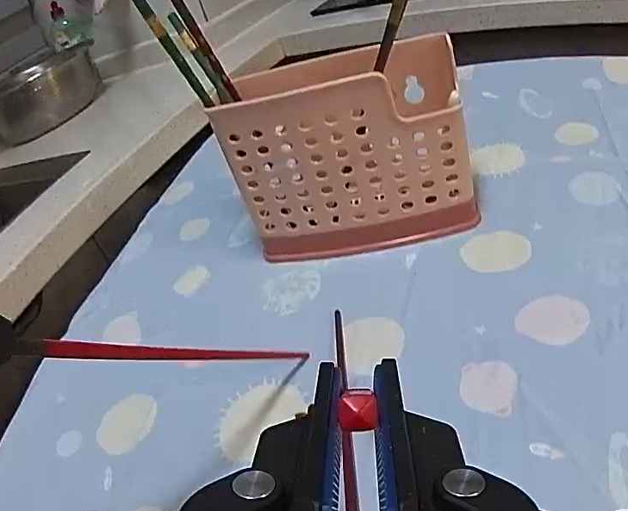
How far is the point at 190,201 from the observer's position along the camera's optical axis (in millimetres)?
594

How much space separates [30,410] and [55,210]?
0.244 m

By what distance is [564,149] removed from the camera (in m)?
0.465

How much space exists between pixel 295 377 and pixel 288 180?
0.492 ft

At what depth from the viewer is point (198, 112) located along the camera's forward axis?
0.725m

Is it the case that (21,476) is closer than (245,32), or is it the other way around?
(21,476)

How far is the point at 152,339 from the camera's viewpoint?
0.424m

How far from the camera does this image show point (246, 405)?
0.343 meters

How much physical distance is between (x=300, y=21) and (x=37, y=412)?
82.3 centimetres

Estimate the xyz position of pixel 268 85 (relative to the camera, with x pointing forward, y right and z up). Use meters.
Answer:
(0.421, -0.039, 0.138)

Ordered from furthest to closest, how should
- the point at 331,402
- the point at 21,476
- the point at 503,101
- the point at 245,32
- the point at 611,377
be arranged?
the point at 245,32 → the point at 503,101 → the point at 21,476 → the point at 611,377 → the point at 331,402

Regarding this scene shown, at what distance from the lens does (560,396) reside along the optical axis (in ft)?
0.899

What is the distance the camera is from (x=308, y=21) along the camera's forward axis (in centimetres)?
93.0

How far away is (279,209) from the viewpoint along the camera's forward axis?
42.7cm

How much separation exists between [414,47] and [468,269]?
175 millimetres

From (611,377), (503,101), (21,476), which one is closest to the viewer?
(611,377)

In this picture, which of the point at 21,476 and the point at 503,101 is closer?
the point at 21,476

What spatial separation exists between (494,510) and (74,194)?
0.604m

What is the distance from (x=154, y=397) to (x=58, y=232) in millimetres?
258

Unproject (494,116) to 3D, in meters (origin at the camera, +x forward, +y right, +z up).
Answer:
(0.553, 0.197, 0.154)

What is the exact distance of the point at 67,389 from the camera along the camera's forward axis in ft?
1.337

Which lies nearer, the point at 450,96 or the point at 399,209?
the point at 450,96

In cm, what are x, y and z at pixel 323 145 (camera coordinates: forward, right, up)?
(38.2, 0.6, 8.0)
